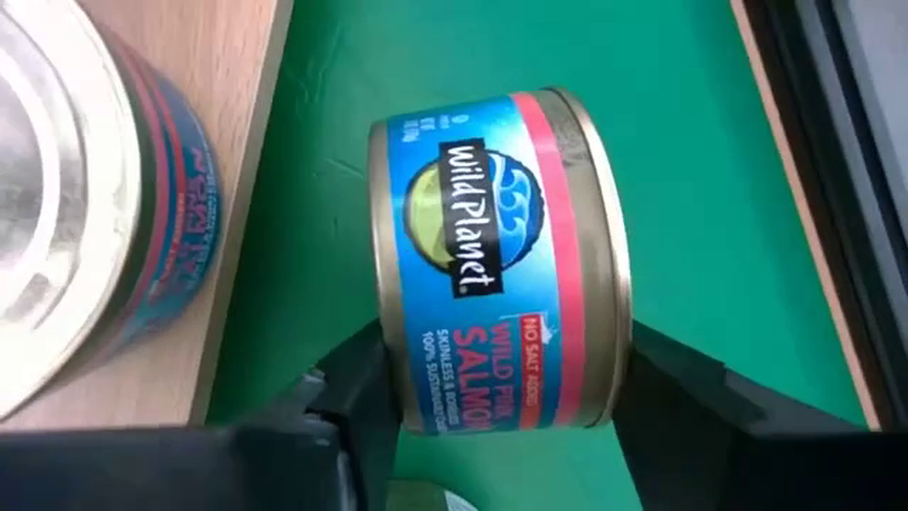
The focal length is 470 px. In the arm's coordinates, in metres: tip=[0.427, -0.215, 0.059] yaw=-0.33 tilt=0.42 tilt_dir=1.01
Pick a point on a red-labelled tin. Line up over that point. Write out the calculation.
Red-labelled tin: pixel (85, 213)
Going straight down, the gripper lands at: (498, 335)
Gap right in the picture ≈ -0.069 m
Gap up in the picture ≈ 0.023 m
Picture right, in the arm's axes = (cos(yaw), sin(yaw)) = (cos(-0.33), sin(-0.33)) = (0.946, -0.324)
Picture up, in the arm's axes = (-sin(yaw), cos(yaw)) = (0.324, 0.946)
Move = gap right × picture right + gap up × picture up = -0.069 × (0.946, -0.324) + 0.023 × (0.324, 0.946) = (-0.058, 0.044) m
New position = tip + move = (0.427, -0.215) + (-0.058, 0.044) = (0.369, -0.171) m
Distance to move = √((-0.058)² + 0.044²) = 0.073 m
Lined up before moving (within 0.02 m)? 0.073 ≥ 0.02, so no
